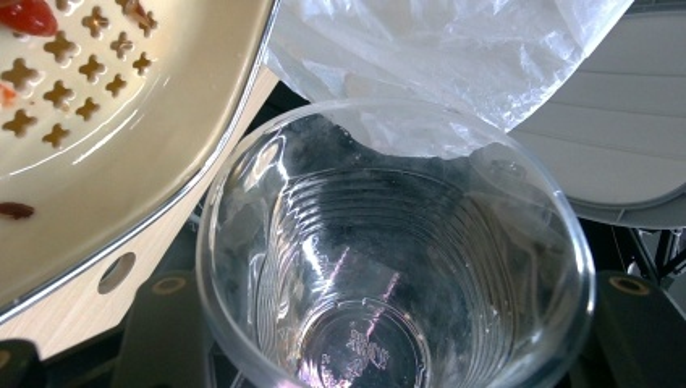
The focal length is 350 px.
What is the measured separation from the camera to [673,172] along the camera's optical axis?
24.9cm

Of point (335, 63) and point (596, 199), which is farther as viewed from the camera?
point (596, 199)

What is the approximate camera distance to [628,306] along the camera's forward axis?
6.1cm

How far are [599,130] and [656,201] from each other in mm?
70

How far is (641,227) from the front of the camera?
0.242m

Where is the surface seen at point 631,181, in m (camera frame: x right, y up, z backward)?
(0.216, 0.009, -0.260)

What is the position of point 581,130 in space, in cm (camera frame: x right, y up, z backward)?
(20.0, 5.3, -29.2)

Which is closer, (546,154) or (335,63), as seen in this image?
(335,63)

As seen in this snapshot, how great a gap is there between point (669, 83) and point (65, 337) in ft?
1.865

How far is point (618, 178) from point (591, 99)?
0.075 metres

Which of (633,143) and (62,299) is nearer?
(633,143)

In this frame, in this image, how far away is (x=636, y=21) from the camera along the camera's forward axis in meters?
0.292

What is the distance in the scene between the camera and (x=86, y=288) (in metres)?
0.325

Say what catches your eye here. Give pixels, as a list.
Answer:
- cream bowl (122,162)
- white bag (452,65)

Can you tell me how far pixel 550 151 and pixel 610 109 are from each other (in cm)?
5.5

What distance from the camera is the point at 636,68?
0.284m

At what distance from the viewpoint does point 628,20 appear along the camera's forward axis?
0.973ft

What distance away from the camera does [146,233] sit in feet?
1.222
